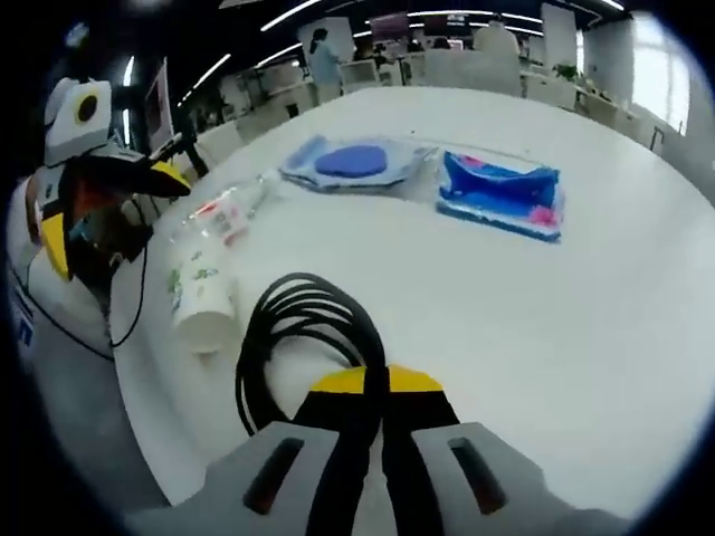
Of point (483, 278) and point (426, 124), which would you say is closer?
point (483, 278)

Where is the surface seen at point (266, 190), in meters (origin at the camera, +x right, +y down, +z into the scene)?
(-0.134, -0.091, 0.275)

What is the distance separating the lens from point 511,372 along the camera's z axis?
0.113 metres

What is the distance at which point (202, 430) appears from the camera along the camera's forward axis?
0.367 feet

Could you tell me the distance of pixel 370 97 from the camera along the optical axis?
27.22 inches

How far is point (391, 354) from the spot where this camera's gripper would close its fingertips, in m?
0.012

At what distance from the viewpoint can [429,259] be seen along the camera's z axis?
183mm

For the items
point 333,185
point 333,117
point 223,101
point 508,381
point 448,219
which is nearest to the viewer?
point 508,381

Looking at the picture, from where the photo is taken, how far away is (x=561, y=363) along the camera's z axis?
0.343 ft

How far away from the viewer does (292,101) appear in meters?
3.714

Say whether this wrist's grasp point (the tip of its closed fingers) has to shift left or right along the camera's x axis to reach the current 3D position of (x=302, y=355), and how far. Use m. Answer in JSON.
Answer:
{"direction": "left", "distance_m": 0.058}

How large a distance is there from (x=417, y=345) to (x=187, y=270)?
7.12 inches

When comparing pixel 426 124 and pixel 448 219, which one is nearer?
pixel 448 219

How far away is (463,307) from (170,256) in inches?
9.80

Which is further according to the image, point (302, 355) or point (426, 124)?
point (426, 124)

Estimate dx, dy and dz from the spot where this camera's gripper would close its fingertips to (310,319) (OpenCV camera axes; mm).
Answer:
(-51, -17, 20)

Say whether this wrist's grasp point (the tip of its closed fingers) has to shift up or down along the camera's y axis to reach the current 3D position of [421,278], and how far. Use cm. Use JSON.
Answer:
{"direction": "up", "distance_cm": 4.2}

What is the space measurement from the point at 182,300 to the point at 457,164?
0.273 meters

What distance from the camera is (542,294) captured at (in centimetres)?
14.0

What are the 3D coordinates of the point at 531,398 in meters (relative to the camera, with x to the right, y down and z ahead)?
(0.096, 0.082, 0.098)

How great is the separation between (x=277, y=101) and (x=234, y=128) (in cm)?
330.7

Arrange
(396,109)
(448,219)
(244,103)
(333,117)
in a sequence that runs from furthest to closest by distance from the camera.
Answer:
1. (244,103)
2. (333,117)
3. (396,109)
4. (448,219)

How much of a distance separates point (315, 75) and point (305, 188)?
3647mm

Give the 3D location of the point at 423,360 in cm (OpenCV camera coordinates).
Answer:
(3.3, 6.0, 13.3)

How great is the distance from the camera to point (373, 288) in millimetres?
175

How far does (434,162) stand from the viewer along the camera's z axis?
285mm

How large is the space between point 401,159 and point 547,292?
22.5 centimetres
